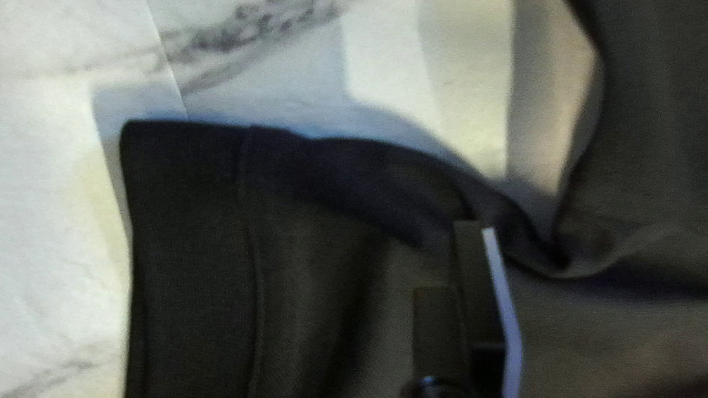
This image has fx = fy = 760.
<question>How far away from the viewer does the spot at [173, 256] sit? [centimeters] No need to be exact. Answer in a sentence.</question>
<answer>The spot at [173, 256] sits 19 cm from the camera.</answer>
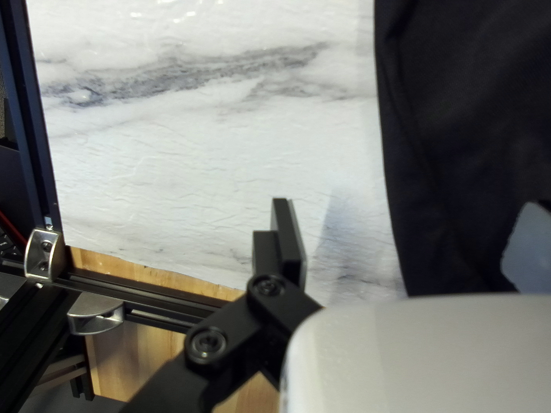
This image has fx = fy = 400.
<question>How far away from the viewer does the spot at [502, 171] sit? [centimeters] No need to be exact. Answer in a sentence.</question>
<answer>The spot at [502, 171] sits 20 cm from the camera.</answer>
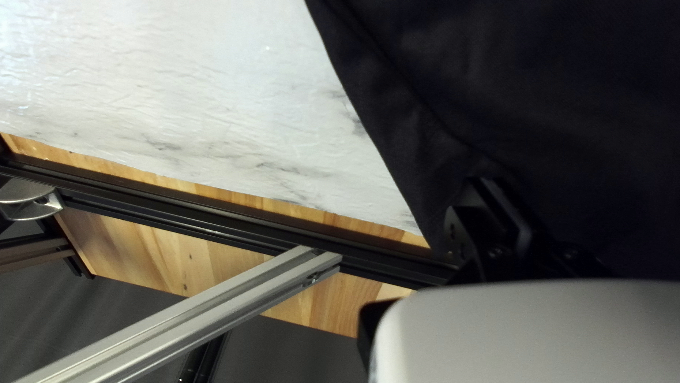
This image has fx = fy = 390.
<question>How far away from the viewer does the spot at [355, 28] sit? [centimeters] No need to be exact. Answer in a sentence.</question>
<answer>The spot at [355, 28] sits 14 cm from the camera.</answer>
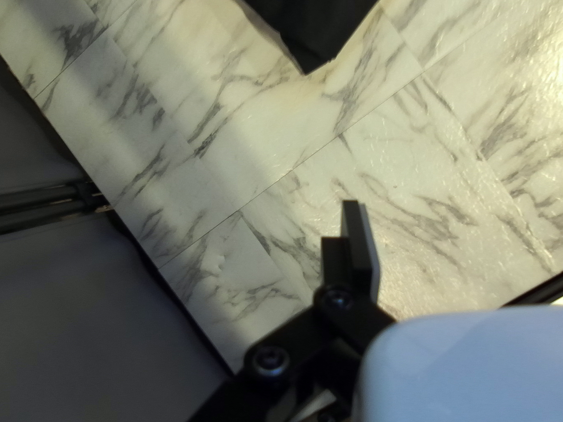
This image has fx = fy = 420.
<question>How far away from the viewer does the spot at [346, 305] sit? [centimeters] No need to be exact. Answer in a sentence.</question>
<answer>The spot at [346, 305] sits 10 cm from the camera.</answer>
